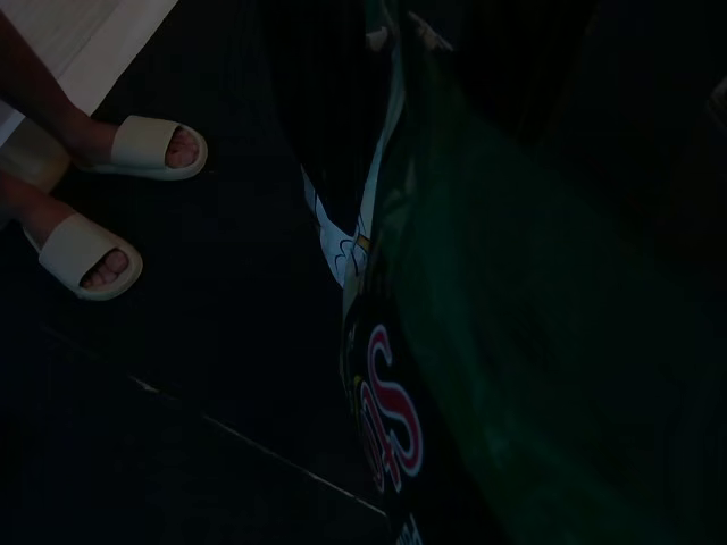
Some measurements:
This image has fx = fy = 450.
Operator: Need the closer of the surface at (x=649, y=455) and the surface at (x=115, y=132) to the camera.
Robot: the surface at (x=649, y=455)
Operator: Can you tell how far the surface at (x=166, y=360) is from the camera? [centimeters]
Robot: 55.2 cm
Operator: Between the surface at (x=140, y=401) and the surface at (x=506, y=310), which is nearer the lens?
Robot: the surface at (x=506, y=310)
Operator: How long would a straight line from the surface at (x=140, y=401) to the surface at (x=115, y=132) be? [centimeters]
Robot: 38.8 cm
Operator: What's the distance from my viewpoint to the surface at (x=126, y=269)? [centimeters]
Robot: 59.6 cm
